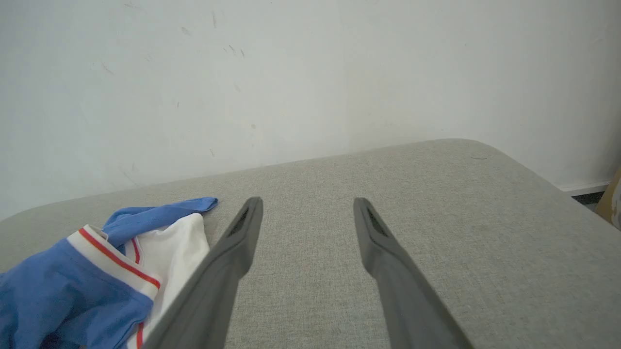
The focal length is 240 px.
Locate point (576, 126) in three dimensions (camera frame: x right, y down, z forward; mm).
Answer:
(675, -123, 570)

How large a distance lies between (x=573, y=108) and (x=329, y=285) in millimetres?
753

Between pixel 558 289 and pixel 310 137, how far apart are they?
1.602ft

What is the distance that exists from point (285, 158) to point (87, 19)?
1.639 feet

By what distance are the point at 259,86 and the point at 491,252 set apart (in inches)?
19.42

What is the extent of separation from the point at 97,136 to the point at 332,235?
675 mm

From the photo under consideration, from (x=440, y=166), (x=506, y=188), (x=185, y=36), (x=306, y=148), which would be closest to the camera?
(x=506, y=188)

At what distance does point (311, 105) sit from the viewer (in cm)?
54.8

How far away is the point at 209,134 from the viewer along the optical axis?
0.588 metres

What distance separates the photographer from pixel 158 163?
633 millimetres

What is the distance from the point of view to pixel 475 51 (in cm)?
48.6

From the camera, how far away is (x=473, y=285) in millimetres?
194

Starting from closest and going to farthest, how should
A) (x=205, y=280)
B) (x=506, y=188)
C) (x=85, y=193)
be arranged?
(x=205, y=280) → (x=506, y=188) → (x=85, y=193)

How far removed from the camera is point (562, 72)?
505 millimetres

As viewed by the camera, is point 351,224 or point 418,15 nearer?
point 351,224

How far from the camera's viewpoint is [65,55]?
0.491 m

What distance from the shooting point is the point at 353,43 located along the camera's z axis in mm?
480

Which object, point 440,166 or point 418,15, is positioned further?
point 418,15

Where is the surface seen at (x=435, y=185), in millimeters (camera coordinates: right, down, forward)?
(169, 15, 319)

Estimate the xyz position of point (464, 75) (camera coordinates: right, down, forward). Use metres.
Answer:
(0.338, -0.216, 0.512)

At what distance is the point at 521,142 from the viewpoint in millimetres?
596

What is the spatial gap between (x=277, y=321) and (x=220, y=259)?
14.8cm
